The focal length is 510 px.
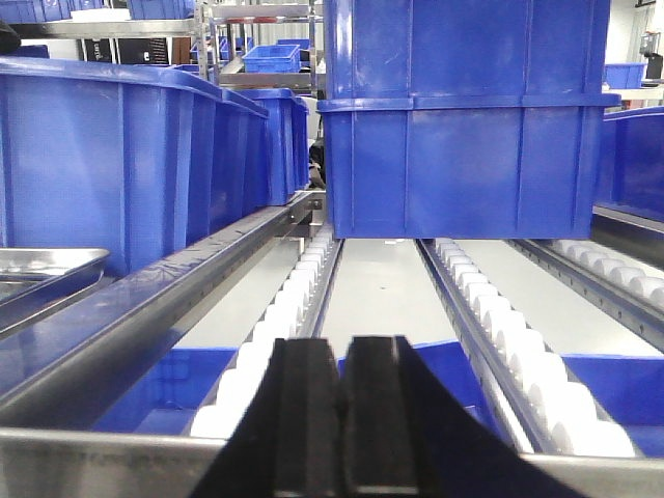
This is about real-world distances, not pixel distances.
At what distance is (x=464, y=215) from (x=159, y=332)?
15.94 inches

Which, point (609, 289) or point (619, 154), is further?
point (619, 154)

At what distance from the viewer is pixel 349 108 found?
23.63 inches

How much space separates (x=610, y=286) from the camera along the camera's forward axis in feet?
1.525

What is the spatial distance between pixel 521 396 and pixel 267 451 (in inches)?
9.32

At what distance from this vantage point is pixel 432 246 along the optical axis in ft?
2.073

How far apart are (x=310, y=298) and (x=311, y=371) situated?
1.103ft

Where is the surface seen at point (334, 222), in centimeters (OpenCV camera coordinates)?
(0.3, -1.3, 66.3)

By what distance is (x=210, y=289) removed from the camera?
450 mm

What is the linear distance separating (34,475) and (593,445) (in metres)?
0.225

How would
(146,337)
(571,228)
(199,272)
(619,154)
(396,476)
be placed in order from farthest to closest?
(619,154) → (571,228) → (199,272) → (146,337) → (396,476)

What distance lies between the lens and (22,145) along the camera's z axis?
410mm

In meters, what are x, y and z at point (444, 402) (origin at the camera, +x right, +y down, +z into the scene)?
(0.020, 0.030, 0.090)

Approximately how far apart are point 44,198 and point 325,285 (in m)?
0.263

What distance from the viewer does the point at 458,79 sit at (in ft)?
1.936

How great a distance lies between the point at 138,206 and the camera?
41.8 cm

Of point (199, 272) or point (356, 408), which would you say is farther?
point (199, 272)

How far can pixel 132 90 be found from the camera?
0.394m

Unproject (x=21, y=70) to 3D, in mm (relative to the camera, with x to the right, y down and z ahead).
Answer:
(-232, -122, 386)

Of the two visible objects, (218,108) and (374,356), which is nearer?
(374,356)

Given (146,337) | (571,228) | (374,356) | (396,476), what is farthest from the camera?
(571,228)

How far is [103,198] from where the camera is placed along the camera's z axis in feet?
1.364

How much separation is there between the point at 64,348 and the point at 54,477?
8.2cm
